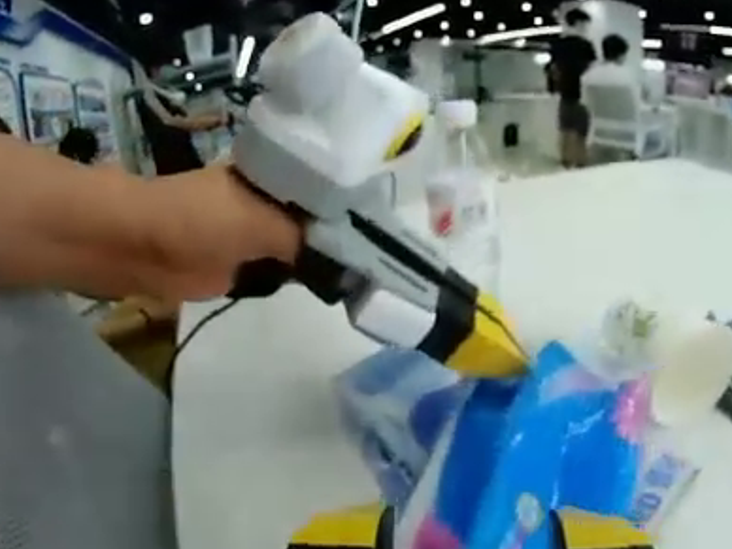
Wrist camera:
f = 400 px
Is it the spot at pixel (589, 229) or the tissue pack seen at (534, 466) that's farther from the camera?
spot at pixel (589, 229)
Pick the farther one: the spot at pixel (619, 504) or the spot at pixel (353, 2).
spot at pixel (353, 2)
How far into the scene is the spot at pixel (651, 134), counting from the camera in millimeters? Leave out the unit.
2245
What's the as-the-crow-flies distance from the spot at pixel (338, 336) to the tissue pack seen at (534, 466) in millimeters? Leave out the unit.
227
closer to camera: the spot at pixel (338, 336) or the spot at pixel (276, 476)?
spot at pixel (276, 476)
